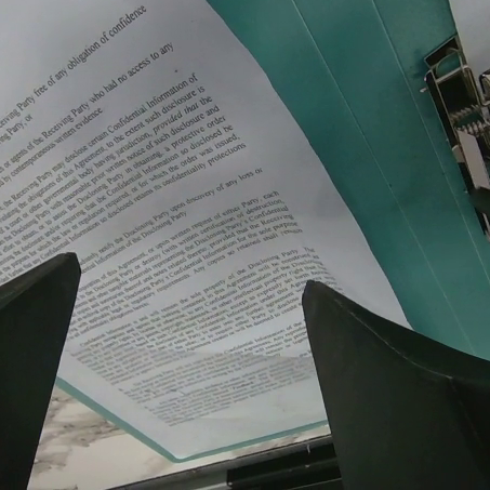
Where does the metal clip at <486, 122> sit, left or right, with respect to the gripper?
Right

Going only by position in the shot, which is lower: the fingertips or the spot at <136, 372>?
The spot at <136, 372>

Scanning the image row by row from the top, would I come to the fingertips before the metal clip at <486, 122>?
No

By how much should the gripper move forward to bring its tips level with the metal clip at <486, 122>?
41 mm

